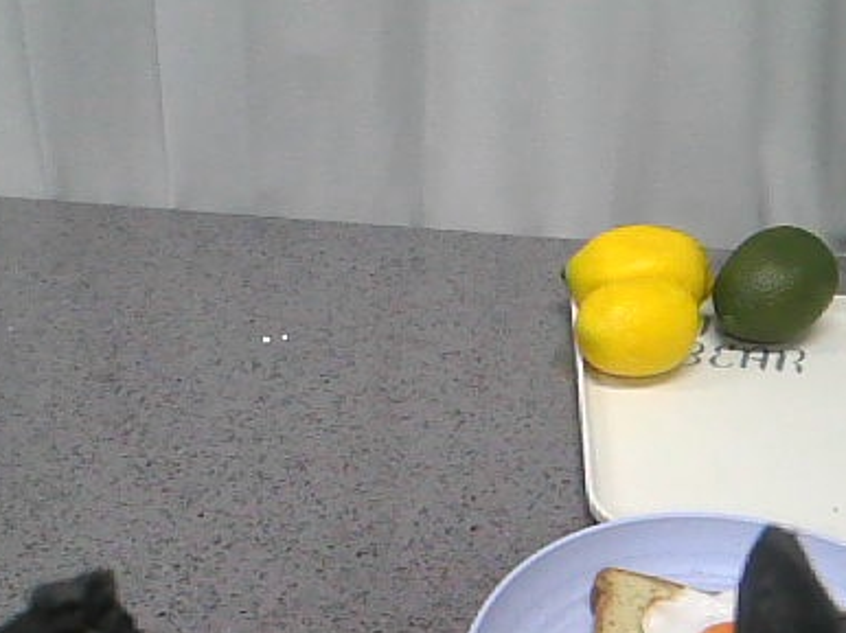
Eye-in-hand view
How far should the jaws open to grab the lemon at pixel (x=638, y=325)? 7.1 cm.
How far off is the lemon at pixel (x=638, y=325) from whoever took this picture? 59.4 cm.
